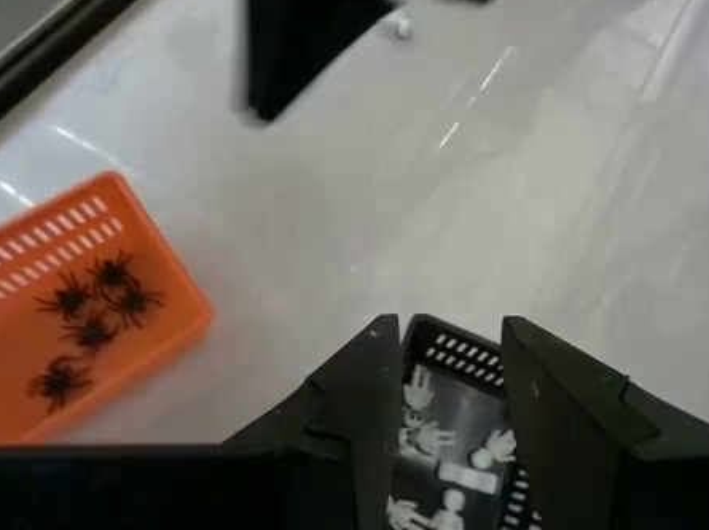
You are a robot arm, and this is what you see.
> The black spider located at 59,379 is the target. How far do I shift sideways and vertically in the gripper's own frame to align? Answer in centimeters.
21.7 centimeters to the left and 12.2 centimeters down
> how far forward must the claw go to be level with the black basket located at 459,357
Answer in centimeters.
18.2 centimeters
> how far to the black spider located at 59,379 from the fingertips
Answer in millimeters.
297 millimeters
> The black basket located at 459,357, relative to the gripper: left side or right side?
right
